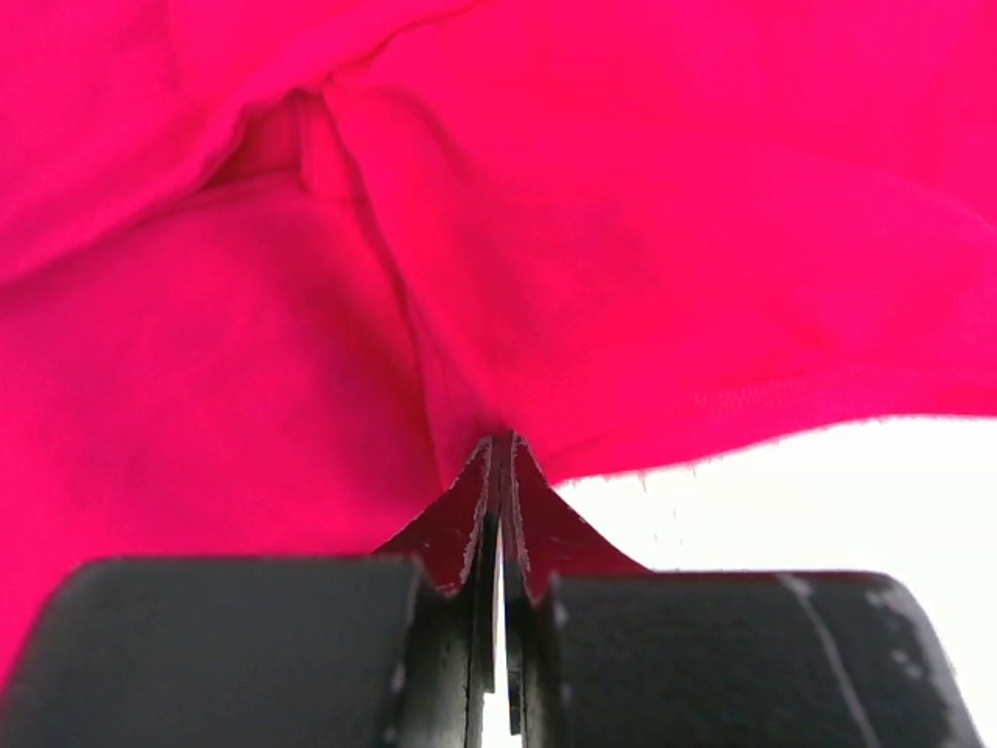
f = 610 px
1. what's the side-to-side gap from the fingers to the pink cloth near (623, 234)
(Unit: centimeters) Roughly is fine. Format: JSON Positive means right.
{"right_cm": 3}
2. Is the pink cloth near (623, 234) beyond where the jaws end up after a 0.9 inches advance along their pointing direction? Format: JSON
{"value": true}
